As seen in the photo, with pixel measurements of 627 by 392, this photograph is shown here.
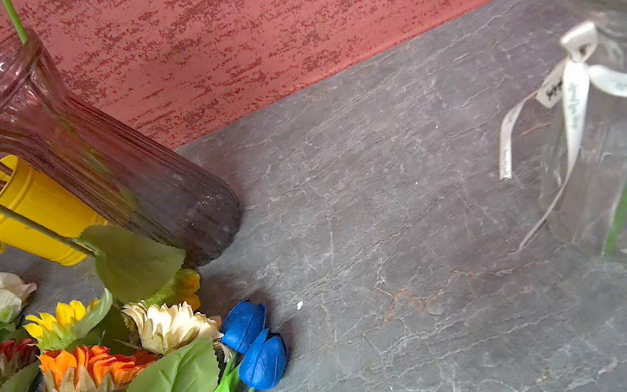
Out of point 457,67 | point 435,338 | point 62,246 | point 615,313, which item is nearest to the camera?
point 615,313

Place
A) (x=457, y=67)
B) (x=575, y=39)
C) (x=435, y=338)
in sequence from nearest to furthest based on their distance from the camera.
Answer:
(x=575, y=39) < (x=435, y=338) < (x=457, y=67)

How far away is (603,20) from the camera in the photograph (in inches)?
4.34

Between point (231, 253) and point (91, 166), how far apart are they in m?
0.142

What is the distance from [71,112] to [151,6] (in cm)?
19.5

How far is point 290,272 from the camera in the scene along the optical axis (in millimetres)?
360

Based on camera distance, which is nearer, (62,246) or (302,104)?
(302,104)

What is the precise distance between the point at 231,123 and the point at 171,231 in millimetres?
205

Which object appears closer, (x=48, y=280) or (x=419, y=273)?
(x=419, y=273)

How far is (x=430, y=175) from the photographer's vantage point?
1.077ft

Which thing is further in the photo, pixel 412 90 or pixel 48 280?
pixel 48 280

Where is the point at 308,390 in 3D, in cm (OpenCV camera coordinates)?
(-0.3, 14.6, 28.8)

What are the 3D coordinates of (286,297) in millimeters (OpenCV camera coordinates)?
(-22, 89, 346)

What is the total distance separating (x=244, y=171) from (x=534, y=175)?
33.1cm

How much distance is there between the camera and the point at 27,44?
0.296 metres

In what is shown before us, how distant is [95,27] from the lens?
0.490 meters

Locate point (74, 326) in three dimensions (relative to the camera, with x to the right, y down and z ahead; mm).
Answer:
(-217, 116, 381)

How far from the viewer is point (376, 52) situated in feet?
1.588

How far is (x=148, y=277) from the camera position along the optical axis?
35.2 cm

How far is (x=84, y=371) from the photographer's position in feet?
0.990

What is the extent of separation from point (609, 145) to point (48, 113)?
0.361m

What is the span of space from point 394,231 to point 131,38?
388 mm

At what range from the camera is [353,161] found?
1.279 feet
